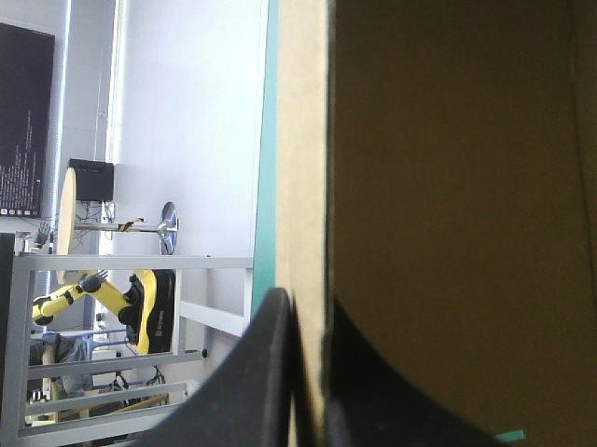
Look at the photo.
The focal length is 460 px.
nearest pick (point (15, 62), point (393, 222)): point (393, 222)
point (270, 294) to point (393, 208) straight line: 7.6 centimetres
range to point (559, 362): 18.6 centimetres
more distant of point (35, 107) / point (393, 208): point (35, 107)
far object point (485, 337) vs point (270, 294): point (485, 337)
